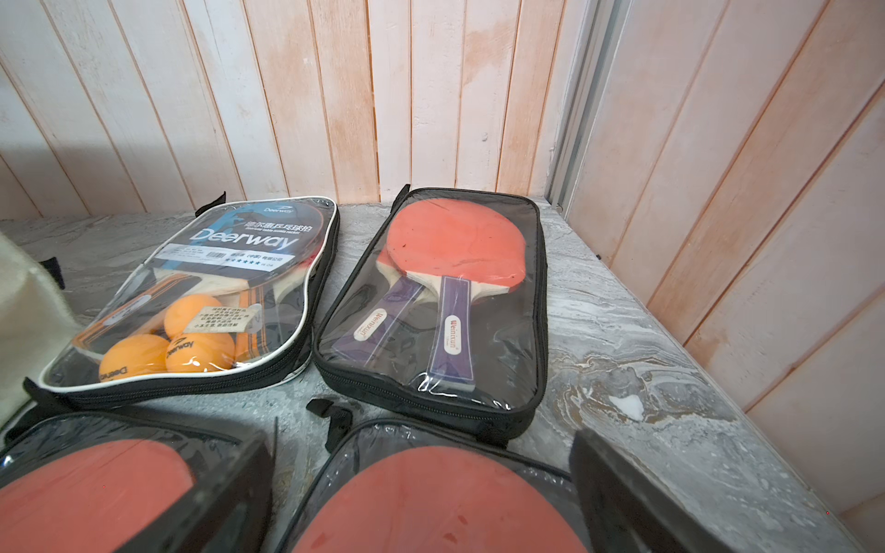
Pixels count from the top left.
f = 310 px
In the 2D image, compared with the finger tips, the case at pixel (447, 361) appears higher.
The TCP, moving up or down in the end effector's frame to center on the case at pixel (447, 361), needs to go 0.06 meters down.
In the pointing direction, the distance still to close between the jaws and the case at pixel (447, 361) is 0.10 meters.
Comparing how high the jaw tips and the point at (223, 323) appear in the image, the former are lower.
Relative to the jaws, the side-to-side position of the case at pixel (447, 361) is 0.01 meters to the right.
